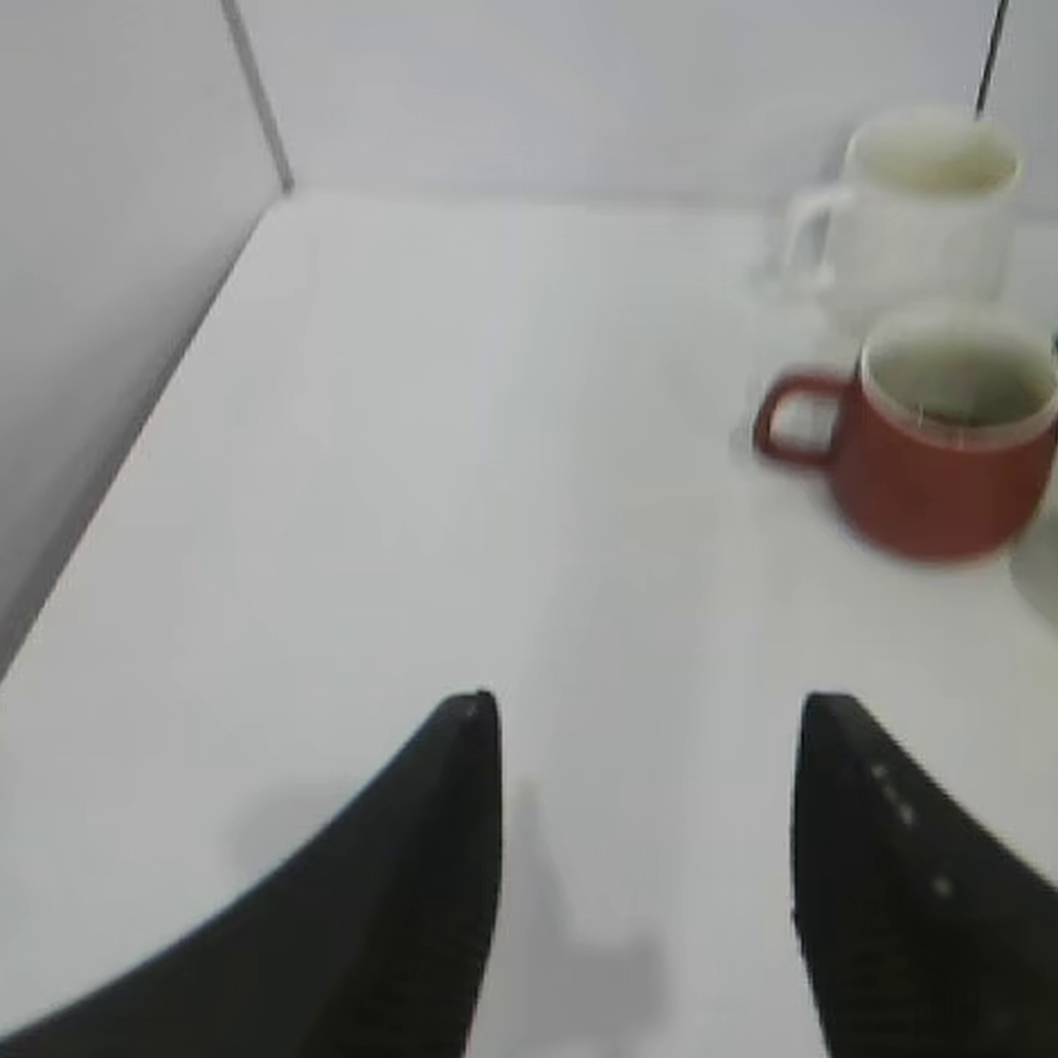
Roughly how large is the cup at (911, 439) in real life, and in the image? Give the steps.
Actual span ≈ 10.5 cm
Edge pixels: (846, 520), (1010, 319)
Span in pixels = √((1010 - 846)² + (520 - 319)²) = 259 px
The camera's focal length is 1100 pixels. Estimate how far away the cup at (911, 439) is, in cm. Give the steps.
Distance = focal length × actual span / span in pixels = 1100 × 10.5 / 259 = 44.6 cm
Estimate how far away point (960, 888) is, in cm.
8.0
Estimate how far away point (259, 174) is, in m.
0.655
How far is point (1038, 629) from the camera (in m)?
0.448
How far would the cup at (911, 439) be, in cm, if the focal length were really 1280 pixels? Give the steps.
Distance = focal length × actual span / span in pixels = 1280 × 10.5 / 259 = 51.9 cm
